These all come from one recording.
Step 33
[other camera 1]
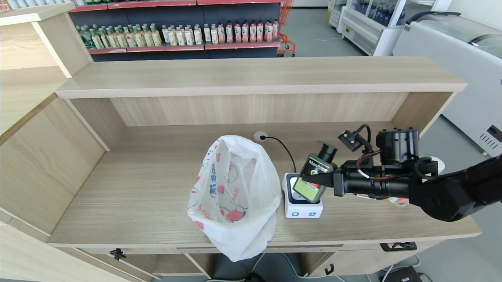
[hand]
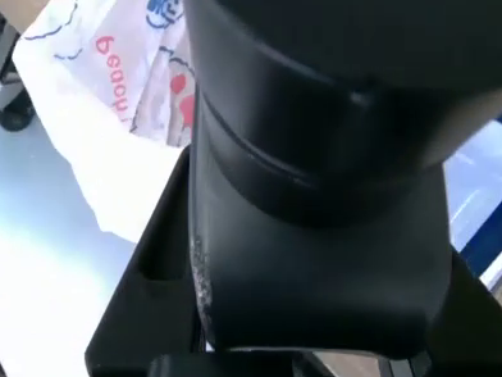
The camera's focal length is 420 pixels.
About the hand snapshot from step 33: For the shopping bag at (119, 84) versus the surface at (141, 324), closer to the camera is the surface at (141, 324).
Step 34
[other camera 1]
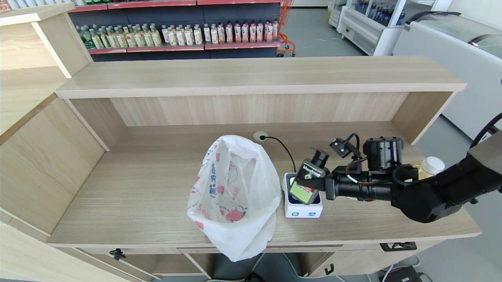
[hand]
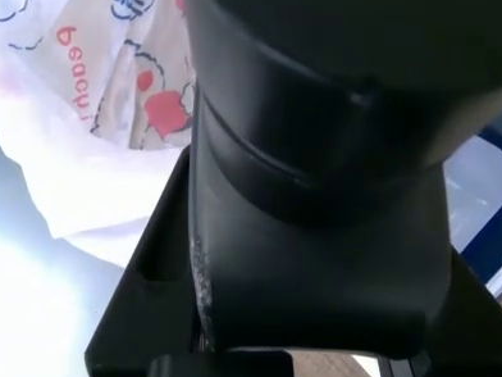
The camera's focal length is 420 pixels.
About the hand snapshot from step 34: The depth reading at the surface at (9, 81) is 286 mm.
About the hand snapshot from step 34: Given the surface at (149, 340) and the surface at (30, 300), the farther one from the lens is the surface at (30, 300).
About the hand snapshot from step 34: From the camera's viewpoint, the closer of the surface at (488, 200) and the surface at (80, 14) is the surface at (488, 200).
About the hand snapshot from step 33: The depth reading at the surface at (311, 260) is 64 mm.
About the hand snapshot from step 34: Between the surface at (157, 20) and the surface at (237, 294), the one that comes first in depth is the surface at (237, 294).
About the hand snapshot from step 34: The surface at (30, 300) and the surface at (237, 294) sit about 1652 mm from each other.
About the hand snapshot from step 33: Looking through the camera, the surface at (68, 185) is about 1590 mm away.
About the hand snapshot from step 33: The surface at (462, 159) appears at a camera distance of 173 mm.
